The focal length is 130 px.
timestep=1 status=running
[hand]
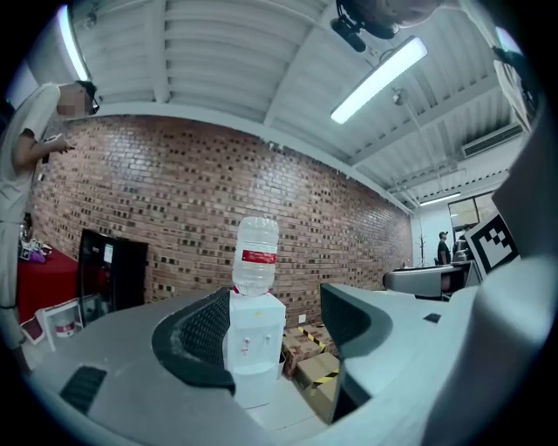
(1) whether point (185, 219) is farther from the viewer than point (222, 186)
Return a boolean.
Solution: False
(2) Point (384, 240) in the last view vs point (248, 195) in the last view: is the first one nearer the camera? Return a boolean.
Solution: False
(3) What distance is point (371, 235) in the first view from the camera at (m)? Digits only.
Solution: 2.12
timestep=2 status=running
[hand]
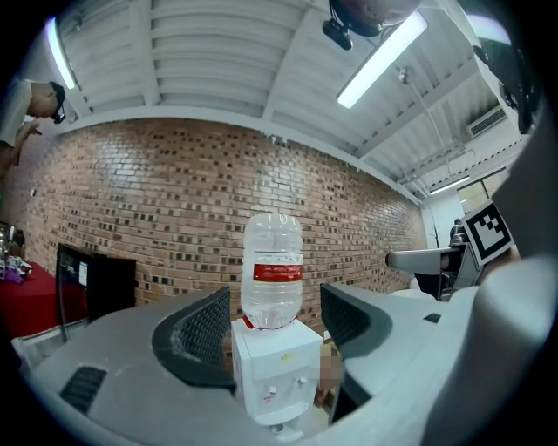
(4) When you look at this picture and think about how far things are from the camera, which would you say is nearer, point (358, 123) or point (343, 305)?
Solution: point (343, 305)
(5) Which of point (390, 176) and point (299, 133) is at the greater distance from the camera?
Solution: point (390, 176)
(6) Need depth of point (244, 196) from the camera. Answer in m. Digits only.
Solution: 1.04
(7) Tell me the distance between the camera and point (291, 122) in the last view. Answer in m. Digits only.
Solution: 1.59
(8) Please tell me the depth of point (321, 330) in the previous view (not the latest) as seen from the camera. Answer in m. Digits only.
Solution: 1.14
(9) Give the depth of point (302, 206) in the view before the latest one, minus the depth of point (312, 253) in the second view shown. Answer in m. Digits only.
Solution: 0.40
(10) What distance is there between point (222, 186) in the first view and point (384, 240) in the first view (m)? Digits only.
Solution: 3.13
